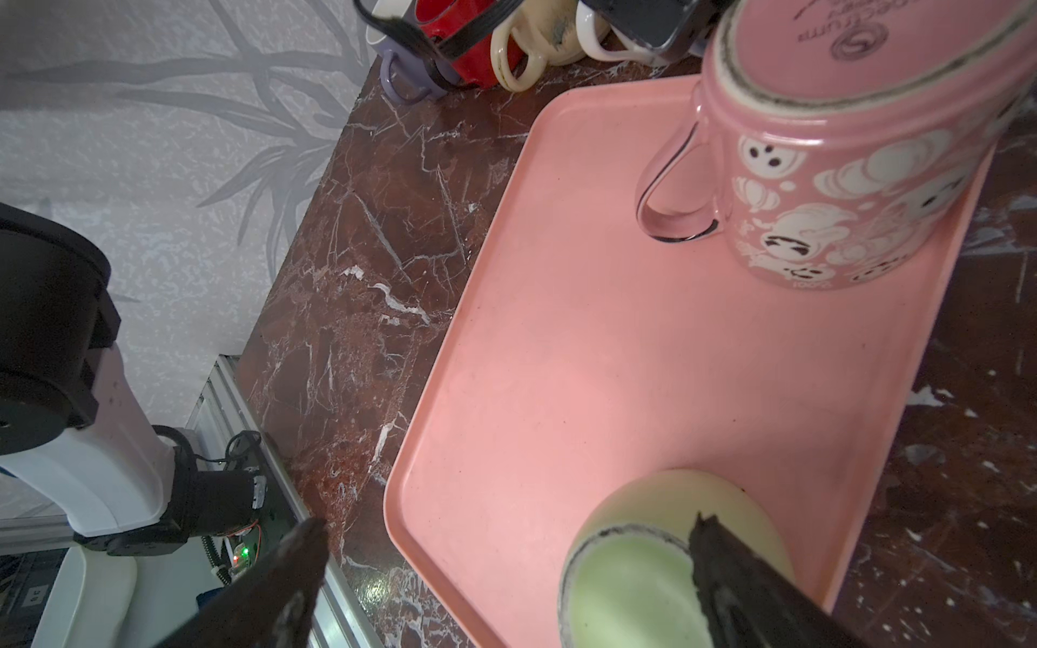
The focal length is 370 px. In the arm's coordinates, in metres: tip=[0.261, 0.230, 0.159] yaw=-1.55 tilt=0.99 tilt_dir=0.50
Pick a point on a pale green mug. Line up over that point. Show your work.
Pale green mug: at (633, 584)
Going straight down, the gripper lands at: (578, 518)
Error right in the picture ≈ 0.019 m
Error up in the picture ≈ -0.015 m
Picture right, in the arm's axes = (cos(yaw), sin(yaw)) = (cos(-1.55), sin(-1.55)) = (0.021, -1.000)
Picture up, in the arm's axes = (-sin(yaw), cos(yaw)) = (1.000, 0.021)
Move = error right * picture right + error up * picture up = 0.019 * (0.021, -1.000) + (-0.015) * (1.000, 0.021) = (-0.015, -0.019) m
Target = tip + move = (0.261, 0.230) + (-0.015, -0.019) = (0.246, 0.211) m
Distance to move = sqrt((-0.015)^2 + (-0.019)^2) = 0.024 m
Lined up before the move (within 0.02 m)? 0.024 >= 0.02, so no
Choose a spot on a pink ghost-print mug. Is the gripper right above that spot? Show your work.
Pink ghost-print mug: at (841, 168)
Going straight down, the gripper lands at: (578, 518)
Error right in the picture ≈ 0.096 m
Error up in the picture ≈ 0.094 m
Picture right, in the arm's axes = (cos(yaw), sin(yaw)) = (cos(-1.55), sin(-1.55)) = (0.021, -1.000)
Picture up, in the arm's axes = (-sin(yaw), cos(yaw)) = (1.000, 0.021)
Move = error right * picture right + error up * picture up = 0.096 * (0.021, -1.000) + 0.094 * (1.000, 0.021) = (0.096, -0.094) m
Target = tip + move = (0.261, 0.230) + (0.096, -0.094) = (0.357, 0.136) m
Distance to move = sqrt(0.096^2 + (-0.094)^2) = 0.134 m
Lined up (within 0.02 m)? 0.134 >= 0.02, so no
